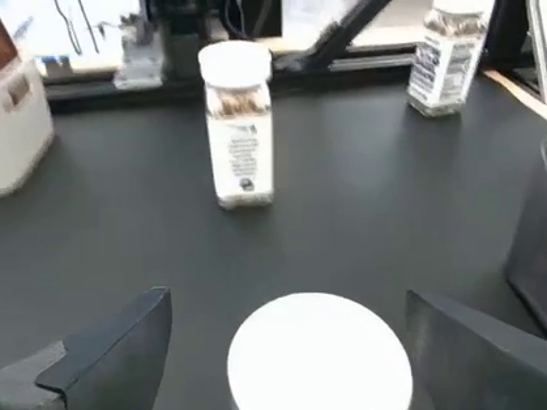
hey, quick one: if someone slid the round white lid seen at column 317, row 363 over to the white-lidded jar seen at column 236, row 60, would it be getting closer to the camera or farther from it?
Answer: Farther.
Suppose the gripper slides to the right. Is it moving away from the white-lidded jar seen at column 236, row 60? Answer yes or no.
Answer: Yes.
As seen in this image, should the gripper go down or up to line up with the white-lidded jar seen at column 236, row 60?
Answer: Up.
Direction in the image for moving the white-lidded jar seen at column 236, row 60 to the round white lid seen at column 317, row 363? Answer up or down.
Answer: Down.
